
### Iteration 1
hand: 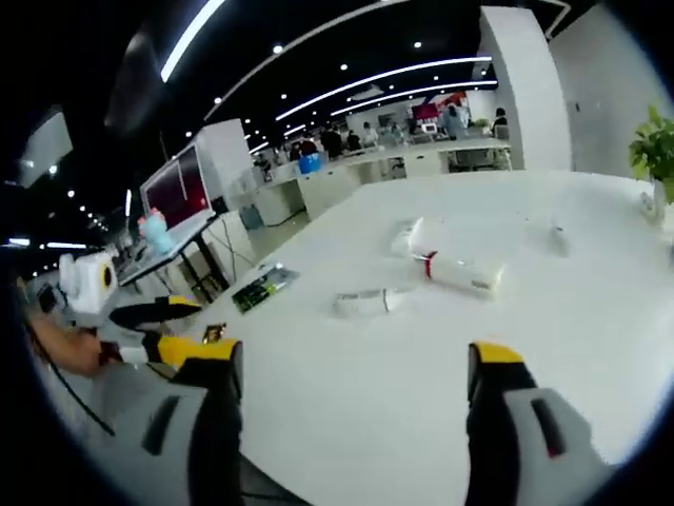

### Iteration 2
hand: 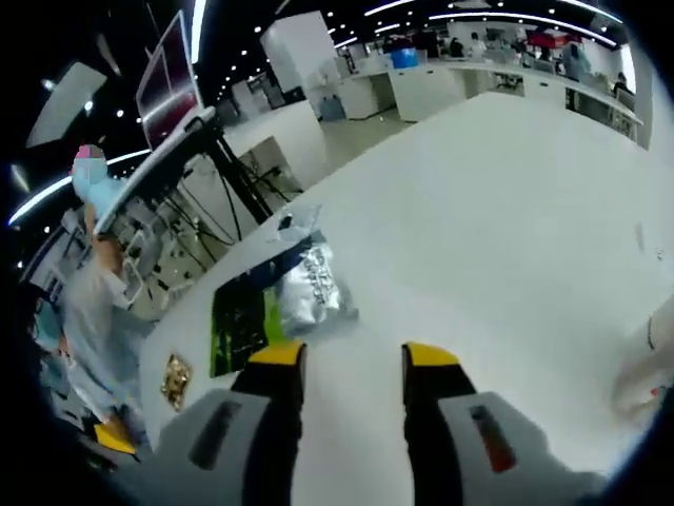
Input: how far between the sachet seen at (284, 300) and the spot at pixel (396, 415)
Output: 13 centimetres
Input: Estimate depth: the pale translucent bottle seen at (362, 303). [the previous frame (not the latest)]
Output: 32 centimetres
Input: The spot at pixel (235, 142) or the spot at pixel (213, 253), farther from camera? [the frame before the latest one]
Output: the spot at pixel (235, 142)
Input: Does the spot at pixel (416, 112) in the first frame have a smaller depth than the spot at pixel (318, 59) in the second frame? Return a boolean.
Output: false
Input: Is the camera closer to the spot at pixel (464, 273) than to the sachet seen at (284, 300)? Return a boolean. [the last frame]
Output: true
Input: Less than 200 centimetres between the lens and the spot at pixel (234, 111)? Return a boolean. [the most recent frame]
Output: false
